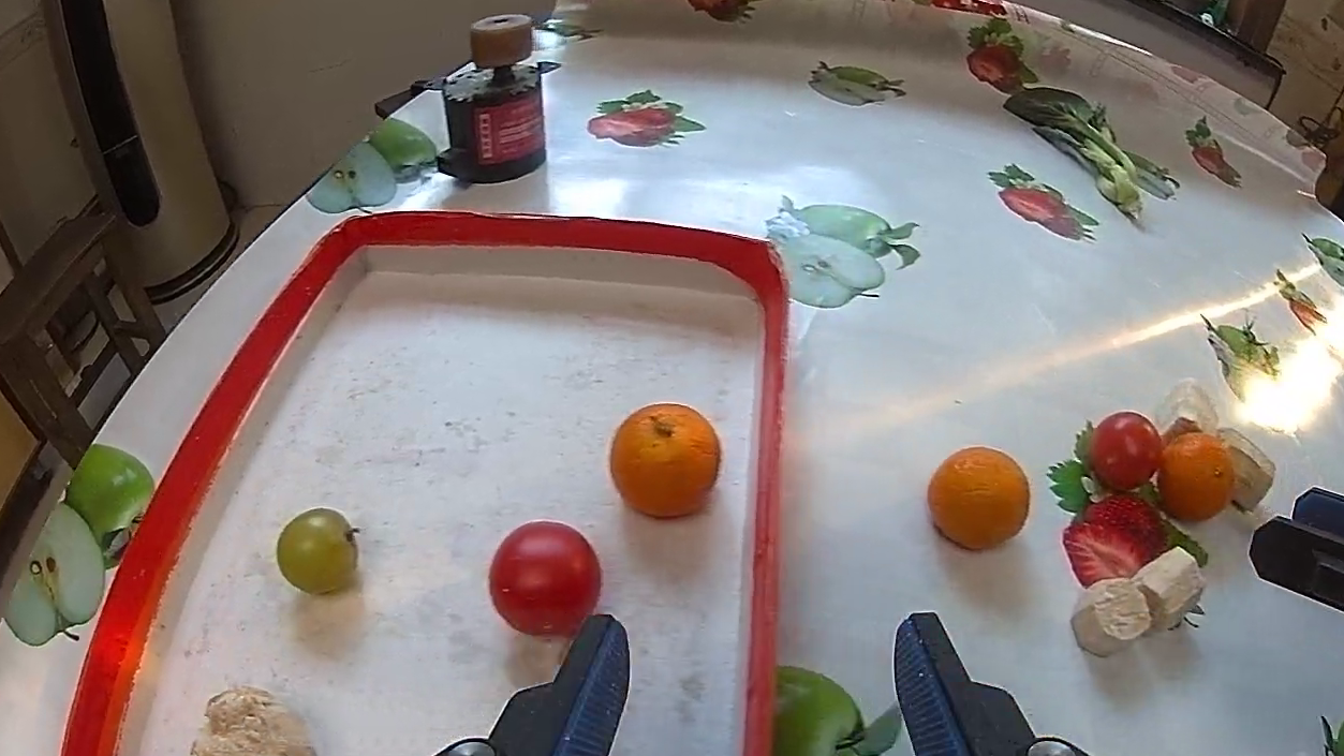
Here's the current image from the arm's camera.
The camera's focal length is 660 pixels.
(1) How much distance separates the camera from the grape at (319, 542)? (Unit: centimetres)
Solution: 16.5 centimetres.
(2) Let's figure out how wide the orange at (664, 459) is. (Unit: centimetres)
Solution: 3.4 centimetres.
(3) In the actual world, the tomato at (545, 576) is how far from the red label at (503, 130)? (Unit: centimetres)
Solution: 26.6 centimetres.
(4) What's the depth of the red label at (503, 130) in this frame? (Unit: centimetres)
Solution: 30.9 centimetres.
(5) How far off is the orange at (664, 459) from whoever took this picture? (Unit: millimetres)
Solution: 194 millimetres.
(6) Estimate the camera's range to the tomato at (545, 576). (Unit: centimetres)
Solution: 16.6 centimetres.
